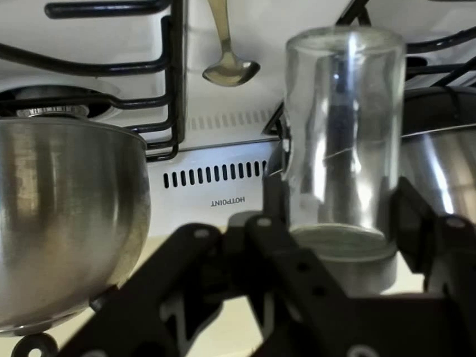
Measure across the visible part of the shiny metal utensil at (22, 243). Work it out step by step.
True size ≈ 14.9 cm
Opposite edges: (22, 118), (22, 333)
Size in the image = 333 − 118 = 215 px
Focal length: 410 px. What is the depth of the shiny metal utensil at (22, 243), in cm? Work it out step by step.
Distance from the camera = focal length × true size / size in the image = 410 × 14.9 / 215 = 28.4 cm
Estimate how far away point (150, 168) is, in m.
0.516
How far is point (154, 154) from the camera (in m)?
0.466
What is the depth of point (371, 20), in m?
0.280
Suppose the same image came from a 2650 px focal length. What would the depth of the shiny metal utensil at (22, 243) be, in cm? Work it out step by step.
Distance from the camera = focal length × true size / size in the image = 2650 × 14.9 / 215 = 183.7 cm
